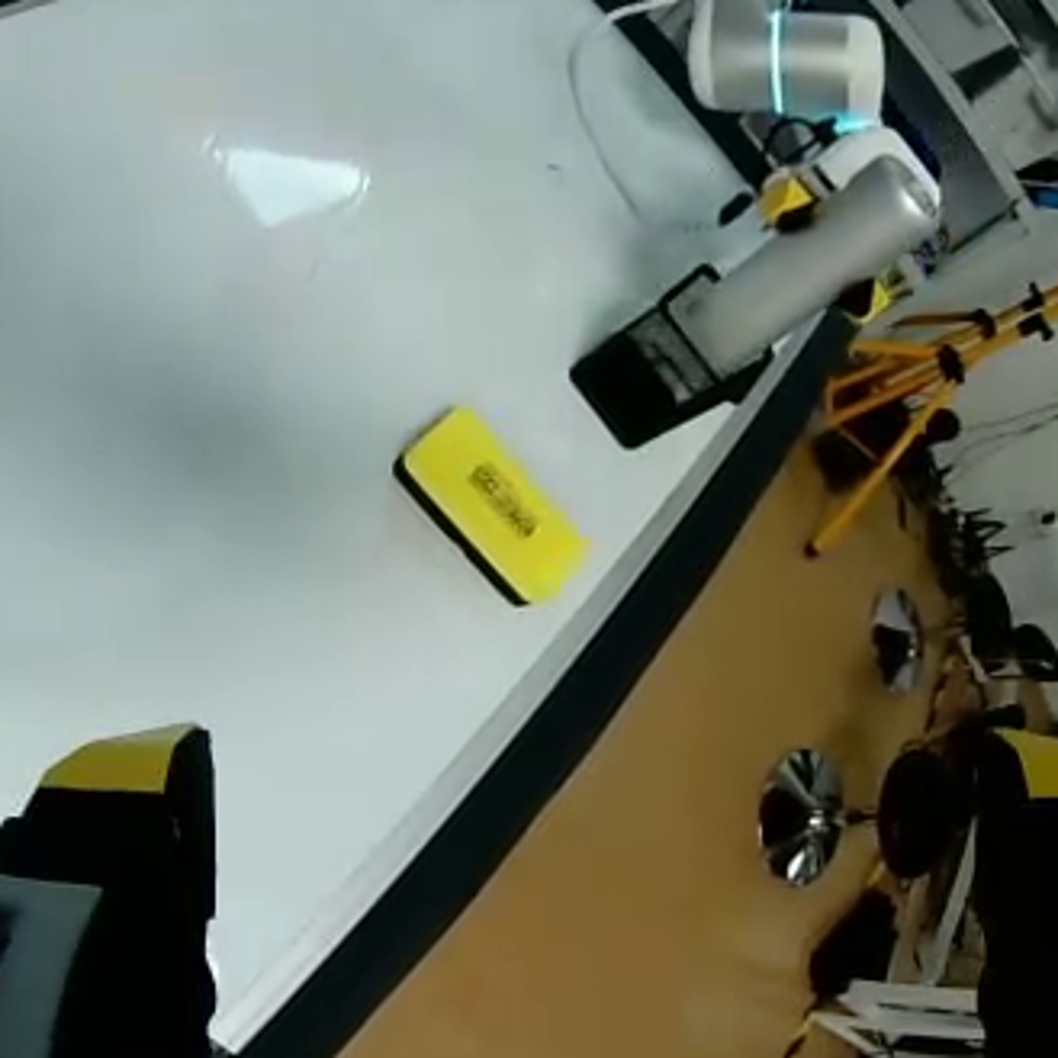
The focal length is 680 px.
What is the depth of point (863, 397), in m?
1.956
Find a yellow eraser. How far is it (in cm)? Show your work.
Position in the image: (461, 474)
Edges: (425, 433), (561, 583)
Apparent size = sqrt((561 - 425)**2 + (583 - 433)**2) = 202 px
Real size ~ 10.9 cm
Depth = focal length * real size / apparent size = 680 * 10.9 / 202 = 36.7 cm
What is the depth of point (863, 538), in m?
2.166
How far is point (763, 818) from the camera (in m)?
1.464
